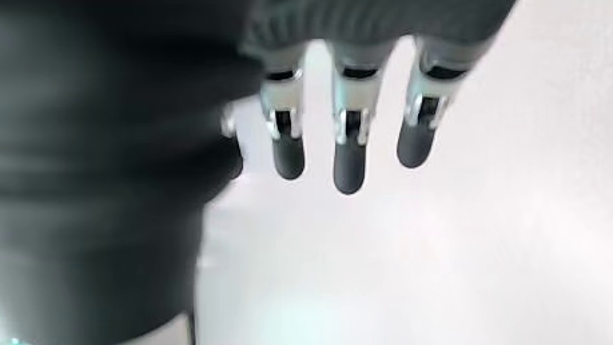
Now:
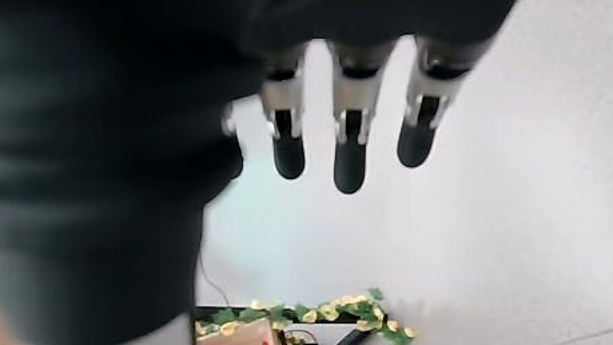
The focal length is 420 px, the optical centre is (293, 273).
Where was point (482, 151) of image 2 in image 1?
[484, 291]
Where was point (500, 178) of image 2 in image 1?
[509, 313]
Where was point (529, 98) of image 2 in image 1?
[508, 241]
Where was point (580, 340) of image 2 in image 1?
out of view
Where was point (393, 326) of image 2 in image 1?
out of view
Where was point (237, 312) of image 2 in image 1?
out of view
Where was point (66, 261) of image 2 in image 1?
on the gripper
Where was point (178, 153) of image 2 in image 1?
on the gripper
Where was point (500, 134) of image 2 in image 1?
[494, 274]
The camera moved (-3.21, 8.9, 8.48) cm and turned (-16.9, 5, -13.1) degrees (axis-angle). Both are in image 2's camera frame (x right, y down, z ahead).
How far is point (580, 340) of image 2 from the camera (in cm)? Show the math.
Match in image 1: out of view, so can't triangulate
Estimated depth ≈ 62.8 cm
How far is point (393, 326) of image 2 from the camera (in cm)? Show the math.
Match in image 1: out of view, so can't triangulate
Estimated depth ≈ 92.1 cm
